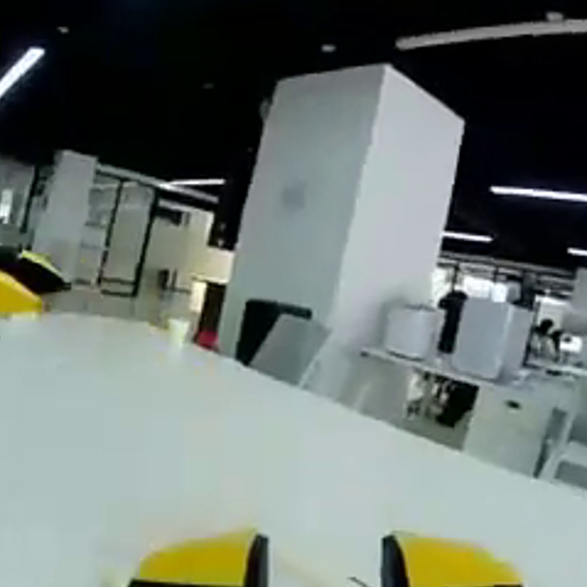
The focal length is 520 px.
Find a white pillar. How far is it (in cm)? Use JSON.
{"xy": [354, 168], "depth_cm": 319.2}
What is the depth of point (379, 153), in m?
3.224
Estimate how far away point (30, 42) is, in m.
3.572
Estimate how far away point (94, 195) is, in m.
5.729
